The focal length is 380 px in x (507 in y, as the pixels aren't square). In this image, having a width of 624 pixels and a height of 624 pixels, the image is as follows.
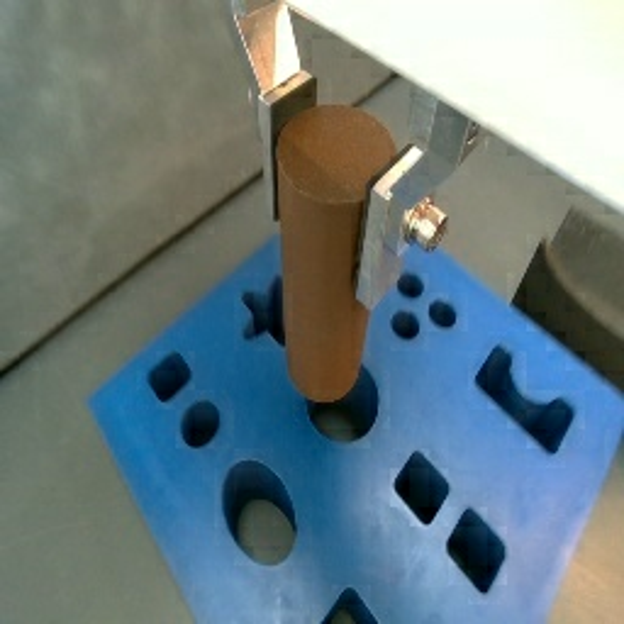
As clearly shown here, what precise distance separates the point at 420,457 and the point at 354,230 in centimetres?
12.4

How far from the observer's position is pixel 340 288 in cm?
14.0

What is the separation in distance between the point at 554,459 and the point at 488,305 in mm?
80

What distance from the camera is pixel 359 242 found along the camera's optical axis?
0.127m

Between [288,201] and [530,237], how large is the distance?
311mm

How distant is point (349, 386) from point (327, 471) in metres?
0.039

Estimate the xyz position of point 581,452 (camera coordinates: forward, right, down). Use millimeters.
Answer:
(204, 149, 56)

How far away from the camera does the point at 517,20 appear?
0.067 metres

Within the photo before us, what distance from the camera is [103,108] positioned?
0.316 metres

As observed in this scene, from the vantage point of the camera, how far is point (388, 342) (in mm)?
239

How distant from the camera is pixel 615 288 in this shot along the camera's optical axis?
11.85 inches

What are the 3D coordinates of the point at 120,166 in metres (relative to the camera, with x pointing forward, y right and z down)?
(0.326, -0.158, -0.095)

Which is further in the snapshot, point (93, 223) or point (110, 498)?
point (93, 223)

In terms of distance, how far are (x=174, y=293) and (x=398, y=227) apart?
0.827 feet

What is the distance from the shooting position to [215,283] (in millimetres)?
329

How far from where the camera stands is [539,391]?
0.727ft

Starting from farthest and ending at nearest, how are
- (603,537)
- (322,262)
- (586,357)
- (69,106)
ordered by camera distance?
(69,106)
(586,357)
(603,537)
(322,262)

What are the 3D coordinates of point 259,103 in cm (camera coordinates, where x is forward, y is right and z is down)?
(12.9, -1.5, -5.4)

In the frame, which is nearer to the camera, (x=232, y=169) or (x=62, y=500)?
(x=62, y=500)

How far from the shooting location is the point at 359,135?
0.427 ft

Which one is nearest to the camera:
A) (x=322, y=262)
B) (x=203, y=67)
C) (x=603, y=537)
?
(x=322, y=262)

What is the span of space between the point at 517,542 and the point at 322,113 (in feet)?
0.571
